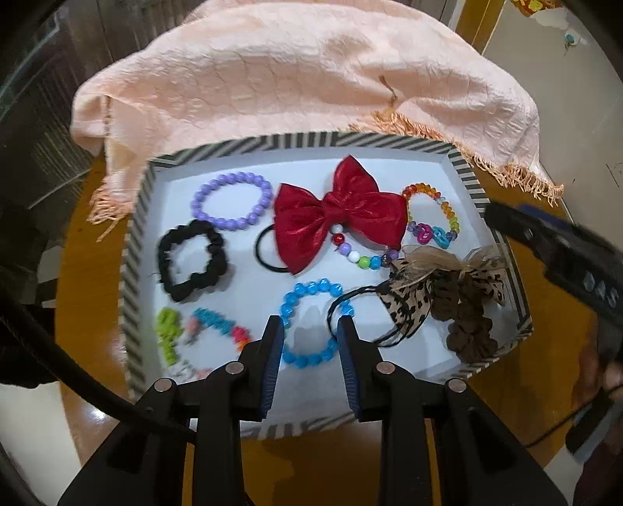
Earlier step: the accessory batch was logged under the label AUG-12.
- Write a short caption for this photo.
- Robot gripper over colorful bracelets and hair accessories
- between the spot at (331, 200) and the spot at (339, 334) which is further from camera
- the spot at (331, 200)
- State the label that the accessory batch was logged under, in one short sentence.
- The accessory batch was logged under AUG-12.
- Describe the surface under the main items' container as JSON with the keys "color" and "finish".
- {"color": "brown", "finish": "glossy"}
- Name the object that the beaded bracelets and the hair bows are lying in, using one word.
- Tray
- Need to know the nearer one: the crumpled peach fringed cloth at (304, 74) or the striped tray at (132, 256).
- the striped tray
